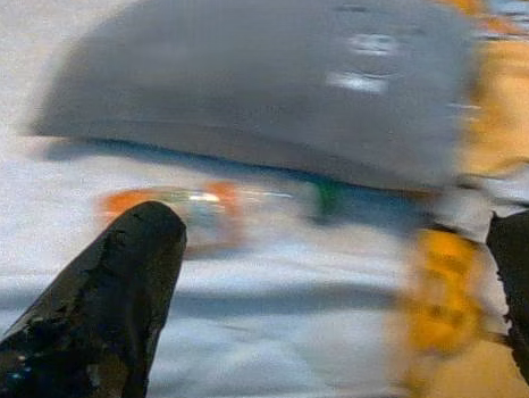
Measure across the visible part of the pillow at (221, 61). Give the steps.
Real size: about 35.0 cm
Opposite edges: (82, 39), (462, 99)
Size in the image = sqrt((462 - 82)^2 + (99 - 39)^2) = 385 px
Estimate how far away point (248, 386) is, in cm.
33.9
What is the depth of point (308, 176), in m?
0.40
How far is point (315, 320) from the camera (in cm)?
33.9
